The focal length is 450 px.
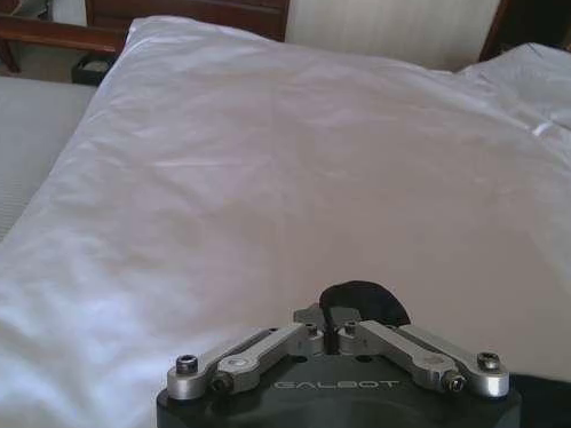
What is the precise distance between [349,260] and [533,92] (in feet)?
3.285

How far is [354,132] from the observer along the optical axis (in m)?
0.808

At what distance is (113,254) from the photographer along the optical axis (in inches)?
17.72

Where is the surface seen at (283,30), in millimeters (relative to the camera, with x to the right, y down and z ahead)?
(-14, -1083, 2649)

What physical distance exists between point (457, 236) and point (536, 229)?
0.451 ft

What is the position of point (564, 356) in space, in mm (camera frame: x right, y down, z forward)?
(282, 144, 446)

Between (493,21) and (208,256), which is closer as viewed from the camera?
(208,256)

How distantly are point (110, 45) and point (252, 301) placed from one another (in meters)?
1.073

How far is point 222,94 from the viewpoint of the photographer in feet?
2.813

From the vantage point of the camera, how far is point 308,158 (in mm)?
690

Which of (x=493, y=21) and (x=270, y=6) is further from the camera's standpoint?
(x=493, y=21)

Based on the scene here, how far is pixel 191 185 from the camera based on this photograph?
58.8 cm

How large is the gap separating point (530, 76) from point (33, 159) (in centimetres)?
125.4

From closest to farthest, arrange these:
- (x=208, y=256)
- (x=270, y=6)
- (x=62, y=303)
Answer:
(x=62, y=303)
(x=208, y=256)
(x=270, y=6)

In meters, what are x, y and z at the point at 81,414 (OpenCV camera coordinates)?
(-0.143, 0.141, 0.318)

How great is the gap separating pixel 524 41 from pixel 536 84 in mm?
2145

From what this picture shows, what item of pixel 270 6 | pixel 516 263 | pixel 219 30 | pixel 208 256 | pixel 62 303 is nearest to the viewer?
pixel 62 303

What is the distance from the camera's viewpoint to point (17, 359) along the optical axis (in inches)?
13.57

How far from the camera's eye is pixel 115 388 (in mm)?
339

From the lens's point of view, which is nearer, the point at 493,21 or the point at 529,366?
the point at 529,366

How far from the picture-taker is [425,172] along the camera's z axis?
723mm

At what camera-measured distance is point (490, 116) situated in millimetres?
1036

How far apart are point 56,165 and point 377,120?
558 mm
